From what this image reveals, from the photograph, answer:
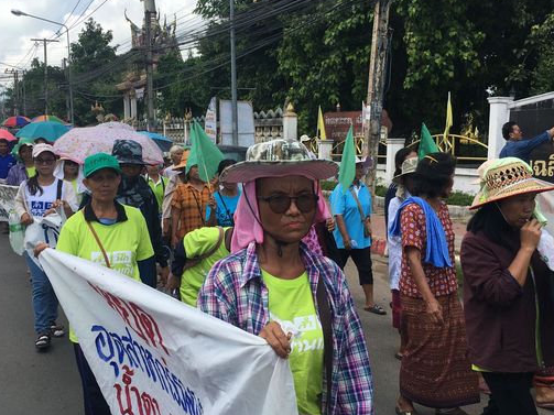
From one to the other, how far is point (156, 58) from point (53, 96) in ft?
86.1

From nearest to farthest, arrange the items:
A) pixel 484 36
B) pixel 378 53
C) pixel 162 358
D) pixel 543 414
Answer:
pixel 162 358, pixel 543 414, pixel 378 53, pixel 484 36

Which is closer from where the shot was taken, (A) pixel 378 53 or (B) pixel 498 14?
(A) pixel 378 53

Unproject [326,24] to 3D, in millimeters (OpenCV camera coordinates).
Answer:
(1567, -5813, 19550)

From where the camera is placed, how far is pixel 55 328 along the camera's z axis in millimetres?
5428

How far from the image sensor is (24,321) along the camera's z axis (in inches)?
230

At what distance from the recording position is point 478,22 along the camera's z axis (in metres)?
17.9

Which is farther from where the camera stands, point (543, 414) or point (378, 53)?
point (378, 53)

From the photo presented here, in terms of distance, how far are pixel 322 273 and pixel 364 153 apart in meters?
9.86

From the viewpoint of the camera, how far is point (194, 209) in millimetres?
5184

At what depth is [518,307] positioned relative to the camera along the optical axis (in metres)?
2.65

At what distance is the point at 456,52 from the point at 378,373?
13.7 m

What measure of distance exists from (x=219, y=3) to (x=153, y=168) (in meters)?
20.0

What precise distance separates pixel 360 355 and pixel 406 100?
18.8 metres

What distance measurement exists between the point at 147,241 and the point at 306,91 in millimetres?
17366

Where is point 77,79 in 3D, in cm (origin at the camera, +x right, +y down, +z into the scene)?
(-1215, -778, 3670)

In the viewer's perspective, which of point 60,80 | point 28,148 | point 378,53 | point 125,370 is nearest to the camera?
point 125,370

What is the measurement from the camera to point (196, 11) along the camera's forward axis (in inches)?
1058

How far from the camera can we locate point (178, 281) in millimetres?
4073

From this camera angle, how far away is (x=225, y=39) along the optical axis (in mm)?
26129

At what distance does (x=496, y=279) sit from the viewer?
257cm

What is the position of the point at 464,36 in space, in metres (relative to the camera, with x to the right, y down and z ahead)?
(4.98, -4.54, 16.51)

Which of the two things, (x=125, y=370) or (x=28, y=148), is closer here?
(x=125, y=370)
